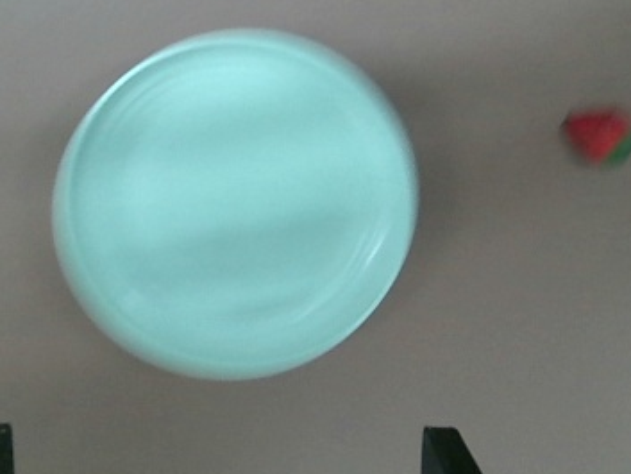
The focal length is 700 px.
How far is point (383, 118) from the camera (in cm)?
38.2
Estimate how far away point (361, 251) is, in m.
0.41
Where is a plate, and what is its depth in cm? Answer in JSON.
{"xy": [235, 203], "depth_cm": 40.6}
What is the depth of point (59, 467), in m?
0.45
